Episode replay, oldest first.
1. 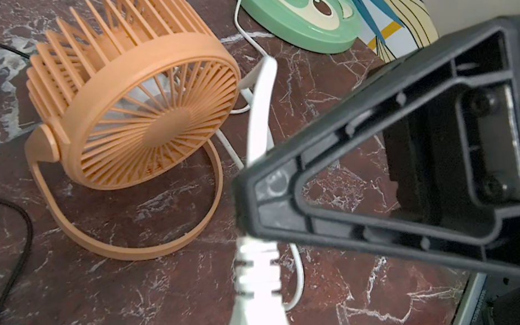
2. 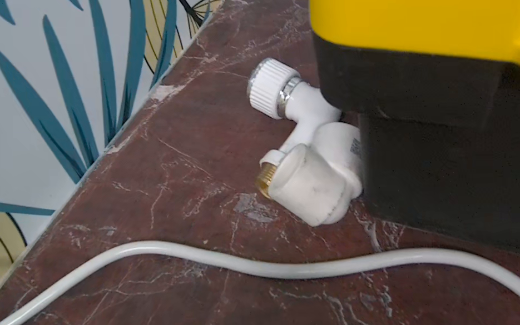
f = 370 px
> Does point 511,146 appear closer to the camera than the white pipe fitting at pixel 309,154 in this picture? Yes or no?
yes
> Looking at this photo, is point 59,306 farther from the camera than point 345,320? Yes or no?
yes
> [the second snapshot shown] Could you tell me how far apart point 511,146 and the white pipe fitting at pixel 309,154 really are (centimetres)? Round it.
approx. 10 cm
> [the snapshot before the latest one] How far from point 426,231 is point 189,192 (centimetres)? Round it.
approx. 26 cm
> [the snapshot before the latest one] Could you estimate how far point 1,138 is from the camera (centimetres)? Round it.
approx. 30 cm
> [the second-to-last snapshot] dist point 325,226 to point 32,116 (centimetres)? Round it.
approx. 31 cm
